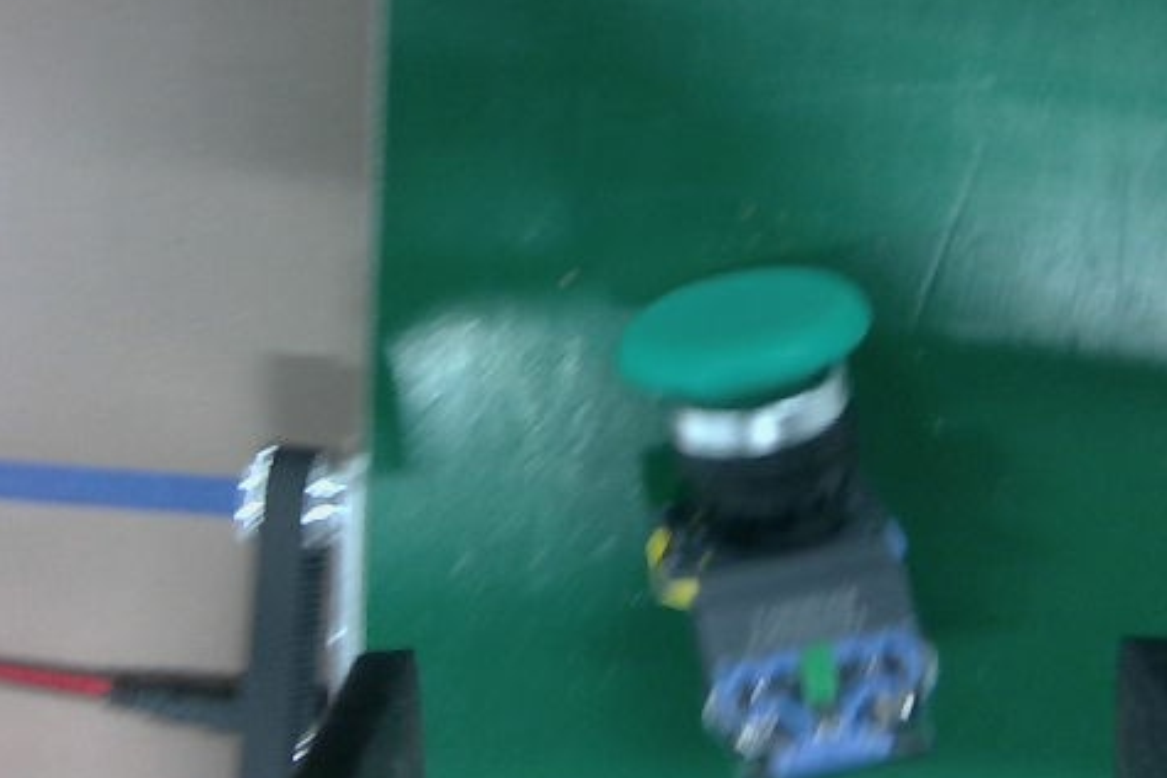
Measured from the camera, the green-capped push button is 7.1 inches away.
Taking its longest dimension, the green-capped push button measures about 1.6 inches.
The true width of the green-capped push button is 0.8 inches.
